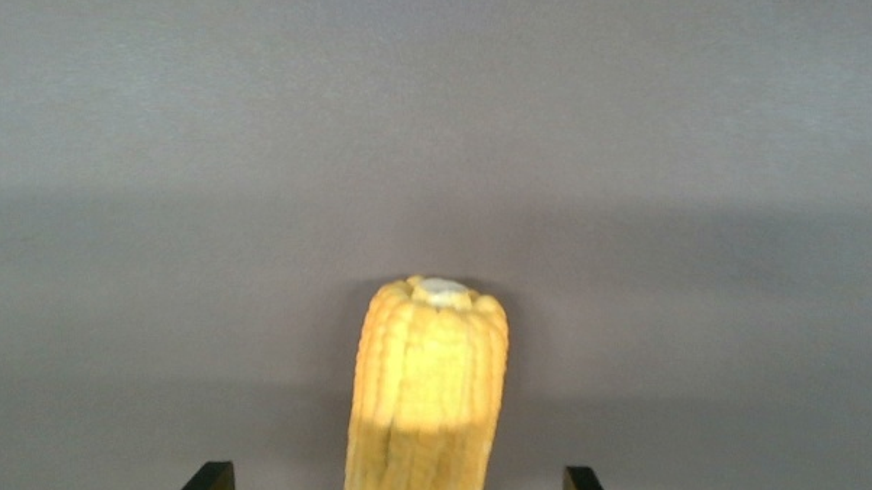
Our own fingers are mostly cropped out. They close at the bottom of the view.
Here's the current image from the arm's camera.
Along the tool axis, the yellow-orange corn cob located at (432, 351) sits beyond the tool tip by 1.6 centimeters.
